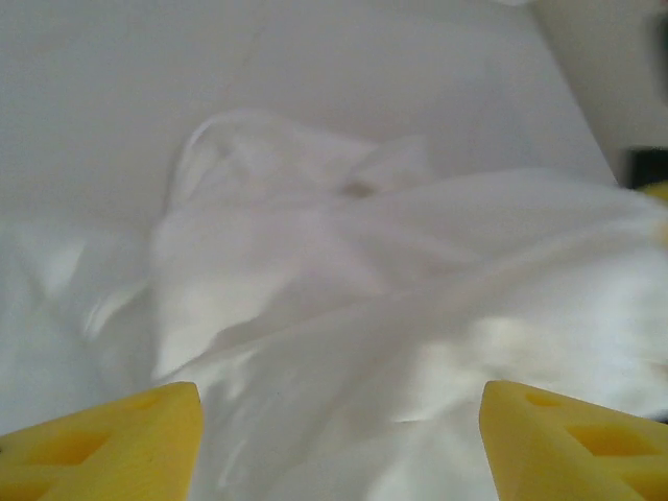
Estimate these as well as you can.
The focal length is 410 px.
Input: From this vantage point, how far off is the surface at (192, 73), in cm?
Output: The depth is 31.3 cm.
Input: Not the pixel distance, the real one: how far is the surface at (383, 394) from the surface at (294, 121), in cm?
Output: Somewhere around 26.0 cm.
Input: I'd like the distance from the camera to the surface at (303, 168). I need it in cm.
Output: The depth is 33.7 cm.
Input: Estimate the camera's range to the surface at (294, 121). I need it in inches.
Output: 13.7 in.
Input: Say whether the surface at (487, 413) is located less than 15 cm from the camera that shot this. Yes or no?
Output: yes
